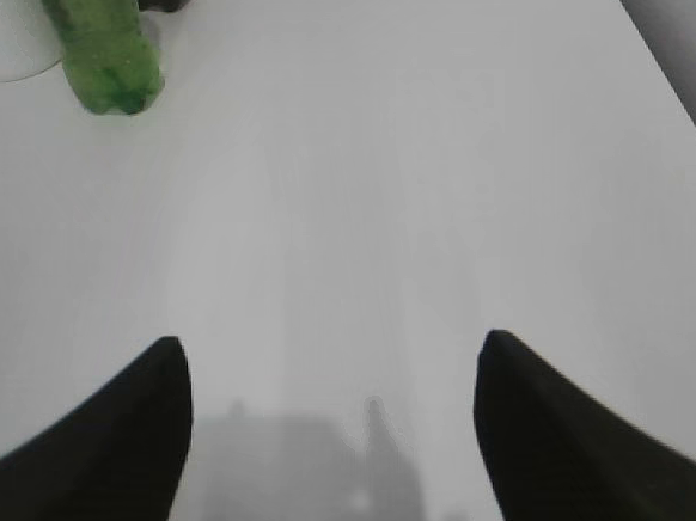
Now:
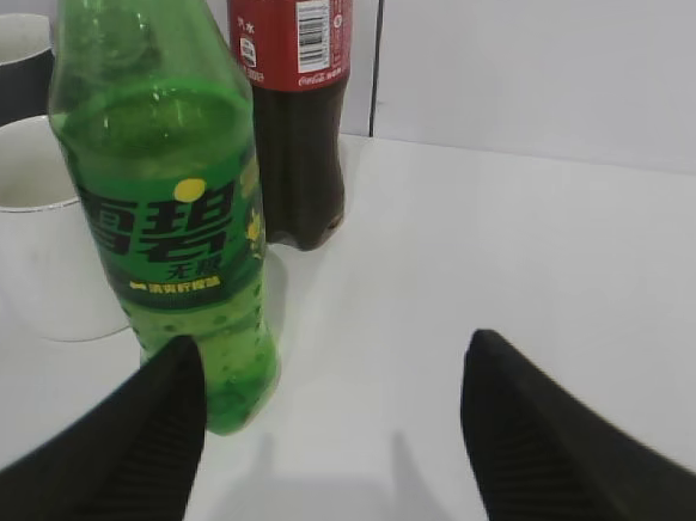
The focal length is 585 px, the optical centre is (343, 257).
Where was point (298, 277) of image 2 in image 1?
[167, 32]
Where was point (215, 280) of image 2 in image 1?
out of view
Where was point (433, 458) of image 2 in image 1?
[268, 108]
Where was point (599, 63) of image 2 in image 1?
out of view
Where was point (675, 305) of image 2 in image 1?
[423, 16]
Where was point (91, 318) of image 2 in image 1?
[21, 59]
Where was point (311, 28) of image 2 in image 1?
out of view
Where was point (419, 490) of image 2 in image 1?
[260, 123]
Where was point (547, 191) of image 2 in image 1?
out of view
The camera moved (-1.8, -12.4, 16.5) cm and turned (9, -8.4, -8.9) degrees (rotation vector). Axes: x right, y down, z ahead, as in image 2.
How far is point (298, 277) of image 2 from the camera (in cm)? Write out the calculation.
In image 1: (167, 32)
Lens distortion: small
With the camera's turn undone = (167, 32) rotated by (-9, 8.4, 8.9) degrees = (290, 121)
Disparity in y = 121 - 277 = -156 px
Pixels from centre = 121 - 257 = -136 px
Depth = (focal length * move down - pixels from centre * move ahead) / disparity = (585 * (-12.4) - (-136) * 16.5) / (-156) = (-7254 - (-2244)) / (-156) = -5010 / (-156) = 32.1 cm
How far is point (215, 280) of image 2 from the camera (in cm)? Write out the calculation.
In image 1: out of view, so can't triangulate
Depth by eye ≈ 19.3 cm
